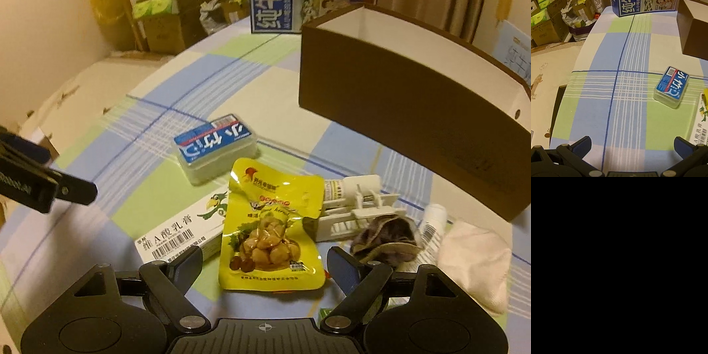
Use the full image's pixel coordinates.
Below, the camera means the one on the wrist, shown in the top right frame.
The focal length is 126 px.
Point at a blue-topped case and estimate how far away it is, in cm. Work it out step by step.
Position in the image: (671, 88)
Opposite edges: (659, 81), (684, 93)
Size in pixels = sqrt((684 - 659)^2 + (93 - 81)^2) = 28 px
Actual size ≈ 5.4 cm
Distance = focal length * actual size / size in pixels = 126 * 5.4 / 28 = 24.3 cm
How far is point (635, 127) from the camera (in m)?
0.23
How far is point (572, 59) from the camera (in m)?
0.71
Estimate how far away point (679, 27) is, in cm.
36.1
